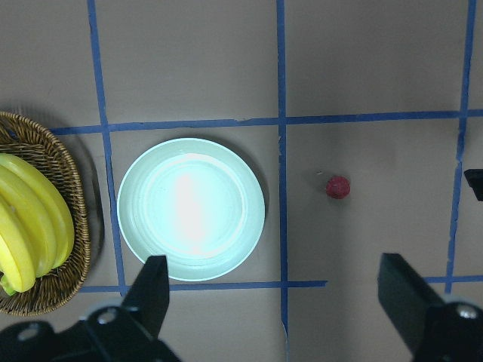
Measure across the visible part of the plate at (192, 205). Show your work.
Actual size ≈ 19.7 cm
Opposite edges: (127, 172), (256, 244)
Apparent size = √((256 − 127)² + (244 − 172)²) = 148 px
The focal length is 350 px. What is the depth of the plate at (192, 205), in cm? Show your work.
Depth = focal length × actual size / apparent size = 350 × 19.7 / 148 = 46.6 cm
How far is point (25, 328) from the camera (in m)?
0.09
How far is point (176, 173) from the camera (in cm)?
47.7
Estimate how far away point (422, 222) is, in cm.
49.4
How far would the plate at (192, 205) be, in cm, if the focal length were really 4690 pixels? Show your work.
Depth = focal length × actual size / apparent size = 4690 × 19.7 / 148 = 624.3 cm
